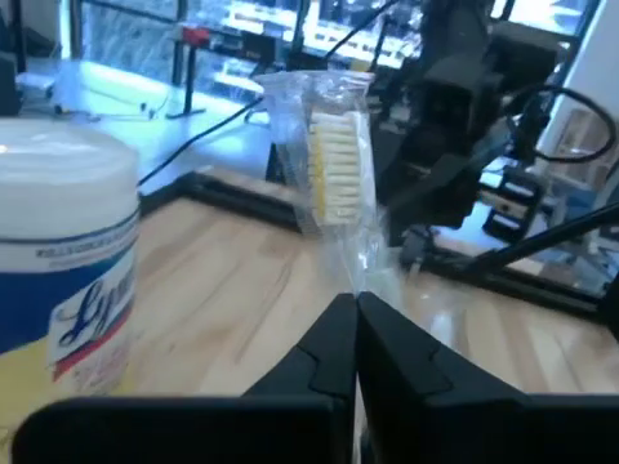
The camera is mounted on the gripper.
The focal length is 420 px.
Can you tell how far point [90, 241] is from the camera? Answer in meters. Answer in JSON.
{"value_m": 0.223}

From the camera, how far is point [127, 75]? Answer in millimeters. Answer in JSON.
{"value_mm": 4843}

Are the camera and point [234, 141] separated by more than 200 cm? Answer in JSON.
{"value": true}

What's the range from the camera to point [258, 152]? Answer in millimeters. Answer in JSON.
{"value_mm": 3743}

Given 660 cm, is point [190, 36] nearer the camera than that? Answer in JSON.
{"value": true}

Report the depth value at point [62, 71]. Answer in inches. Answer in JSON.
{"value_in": 179.6}

